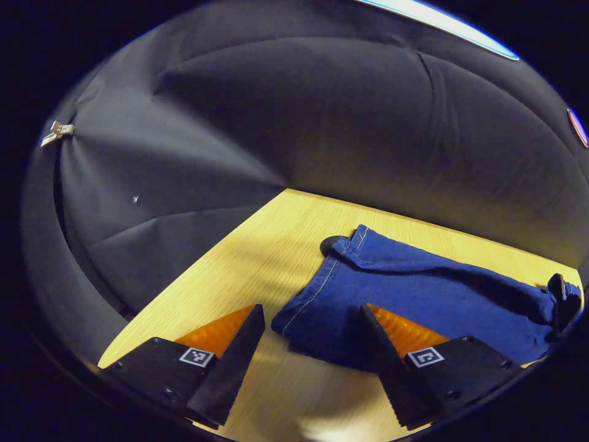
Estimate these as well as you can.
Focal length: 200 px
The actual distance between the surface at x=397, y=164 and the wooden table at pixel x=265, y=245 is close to two hundred seventeen millimetres.
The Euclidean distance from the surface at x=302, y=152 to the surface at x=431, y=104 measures one hundred ninety-eight millimetres.
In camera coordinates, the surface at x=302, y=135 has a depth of two hundred fifty millimetres.
